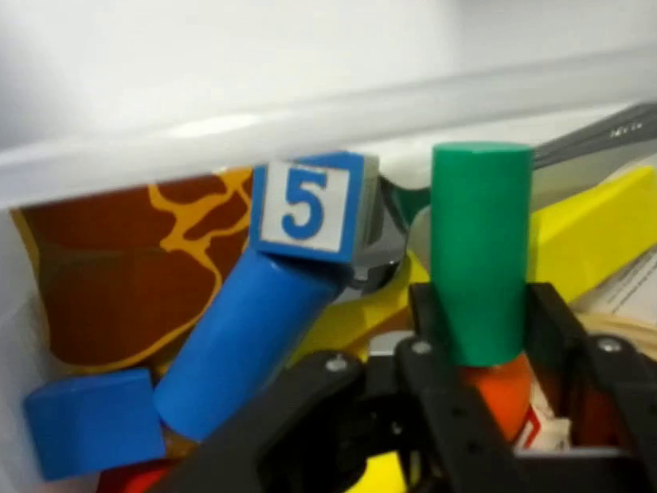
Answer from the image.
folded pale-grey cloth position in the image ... Not visible.
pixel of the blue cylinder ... x=244, y=342
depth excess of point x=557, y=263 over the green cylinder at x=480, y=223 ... 29 millimetres.
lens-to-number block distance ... 158 millimetres.
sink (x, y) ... Sink not found.
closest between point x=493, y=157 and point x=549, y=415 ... Point x=493, y=157.
